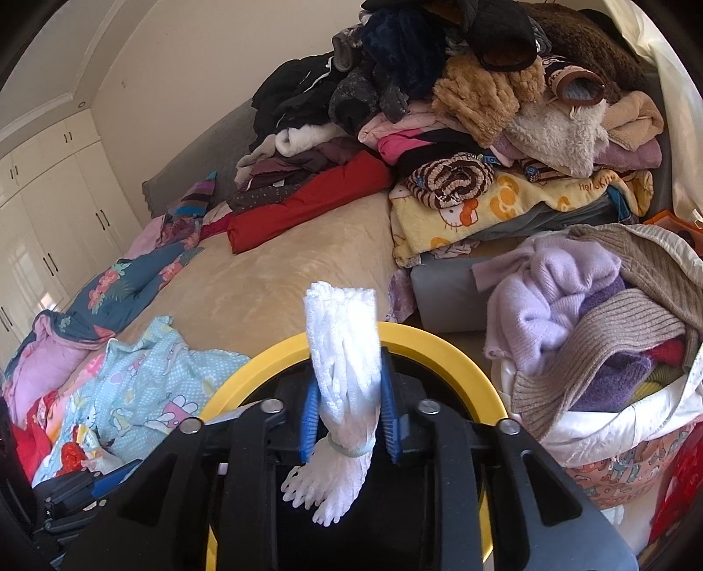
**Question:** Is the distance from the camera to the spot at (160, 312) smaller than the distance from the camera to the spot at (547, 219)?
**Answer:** No.

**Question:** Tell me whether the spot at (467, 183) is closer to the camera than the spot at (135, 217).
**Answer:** Yes.

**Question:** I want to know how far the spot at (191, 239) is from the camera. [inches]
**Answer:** Roughly 45.9 inches.

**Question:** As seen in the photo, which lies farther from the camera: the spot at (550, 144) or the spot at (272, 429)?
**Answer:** The spot at (550, 144).

